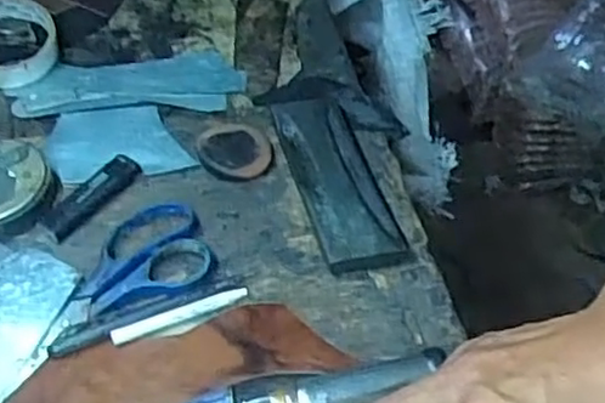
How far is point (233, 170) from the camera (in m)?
0.570
